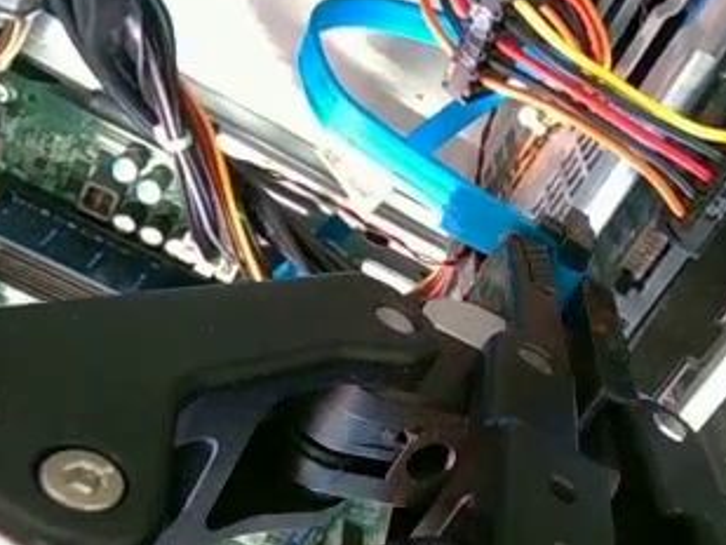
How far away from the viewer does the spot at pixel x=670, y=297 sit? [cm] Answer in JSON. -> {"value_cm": 16.9}
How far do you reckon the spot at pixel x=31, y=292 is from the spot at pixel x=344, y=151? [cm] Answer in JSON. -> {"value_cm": 13.4}
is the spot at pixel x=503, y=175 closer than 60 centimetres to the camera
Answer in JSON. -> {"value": true}
